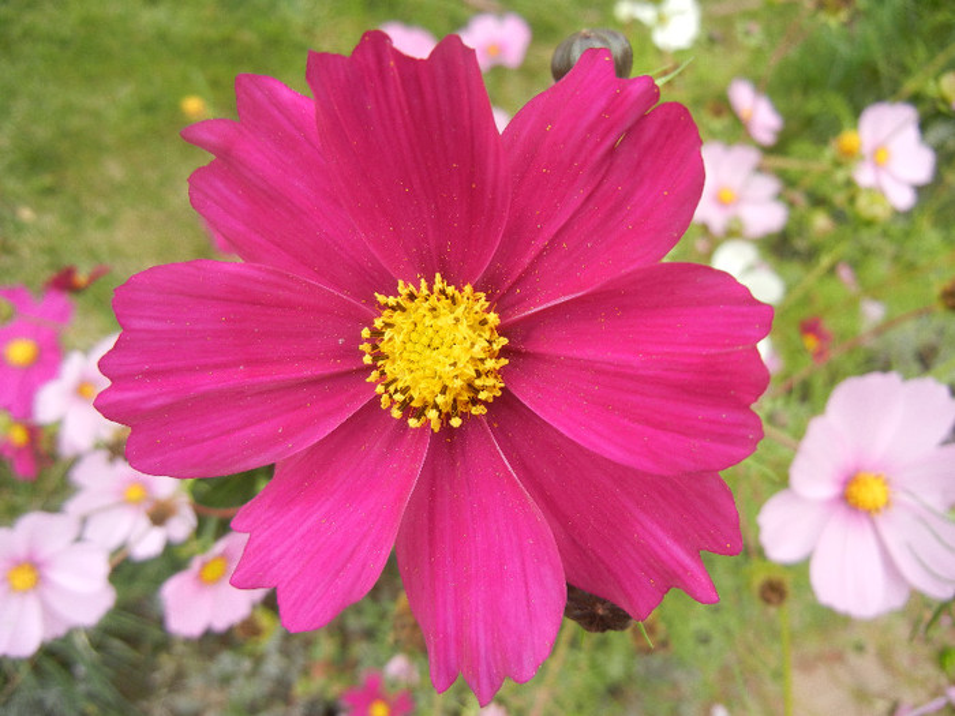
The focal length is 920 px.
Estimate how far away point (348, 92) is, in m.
0.10
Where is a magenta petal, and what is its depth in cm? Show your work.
Position in the image: (479, 566)
Edge pixels: (457, 430), (490, 700)
Size in pixels = √((490 − 457)² + (700 − 430)²) = 272 px
Actual size ≈ 3.2 cm
Depth = focal length × actual size / size in pixels = 920 × 3.2 / 272 = 10.8 cm
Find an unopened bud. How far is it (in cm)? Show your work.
Position in the image: (588, 42)
Edge pixels: (551, 57), (630, 48)
Size in pixels = √((630 − 551)² + (57 − 48)²) = 80 px
Actual size ≈ 1.0 cm
Depth = focal length × actual size / size in pixels = 920 × 1.0 / 80 = 11.5 cm
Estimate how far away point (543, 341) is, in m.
0.11
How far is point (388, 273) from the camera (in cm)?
11.9
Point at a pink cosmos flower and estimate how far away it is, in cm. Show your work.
Position in the image: (441, 360)
Edge pixels: (195, 186), (736, 529)
Size in pixels = √((736 − 195)² + (529 − 186)²) = 641 px
Actual size ≈ 7.5 cm
Depth = focal length × actual size / size in pixels = 920 × 7.5 / 641 = 10.8 cm
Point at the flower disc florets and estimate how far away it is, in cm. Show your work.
Position in the image: (434, 353)
Edge pixels: (420, 280), (452, 426)
Size in pixels = √((452 − 420)² + (426 − 280)²) = 149 px
Actual size ≈ 1.8 cm
Depth = focal length × actual size / size in pixels = 920 × 1.8 / 149 = 11.1 cm
